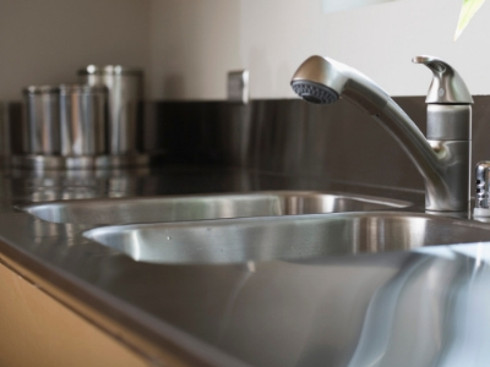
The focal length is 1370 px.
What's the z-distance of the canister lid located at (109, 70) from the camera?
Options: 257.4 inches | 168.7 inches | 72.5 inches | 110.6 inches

110.6 inches

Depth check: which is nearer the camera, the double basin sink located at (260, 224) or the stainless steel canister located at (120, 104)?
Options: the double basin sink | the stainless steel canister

the double basin sink

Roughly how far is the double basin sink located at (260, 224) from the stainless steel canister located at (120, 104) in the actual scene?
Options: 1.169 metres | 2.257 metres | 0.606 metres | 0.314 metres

1.169 metres

